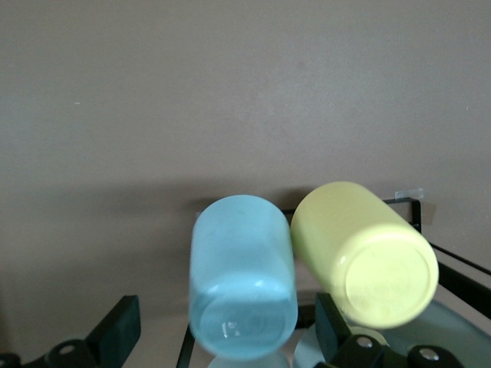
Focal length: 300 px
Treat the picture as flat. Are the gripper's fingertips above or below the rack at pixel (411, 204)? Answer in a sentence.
In the picture, the gripper's fingertips are below the rack at pixel (411, 204).
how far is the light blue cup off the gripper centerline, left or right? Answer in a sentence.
That's 8 mm to the right.
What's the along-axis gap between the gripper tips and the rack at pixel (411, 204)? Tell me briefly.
153 mm ahead.
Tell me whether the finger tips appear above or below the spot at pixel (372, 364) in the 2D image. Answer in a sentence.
In the 2D image, the finger tips are above the spot at pixel (372, 364).
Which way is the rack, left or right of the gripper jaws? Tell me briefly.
Right, I think.
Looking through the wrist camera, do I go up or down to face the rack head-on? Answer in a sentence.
It has to go up to point at the rack.
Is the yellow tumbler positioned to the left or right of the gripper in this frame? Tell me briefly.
Right, as far as I can tell.
